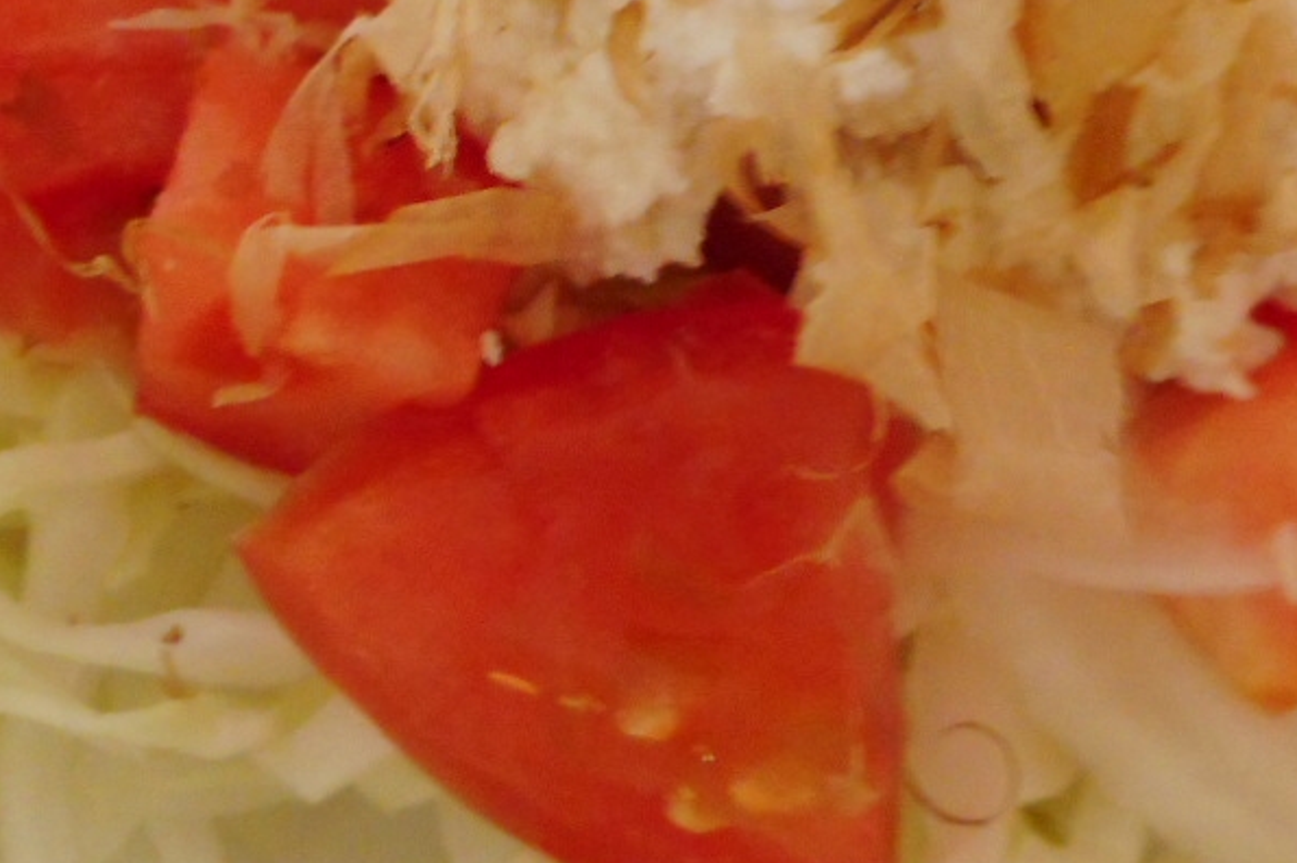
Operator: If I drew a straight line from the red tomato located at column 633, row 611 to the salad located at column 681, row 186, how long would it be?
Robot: About 2.9 cm.
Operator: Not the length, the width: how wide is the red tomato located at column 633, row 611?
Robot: About 3.6 cm.
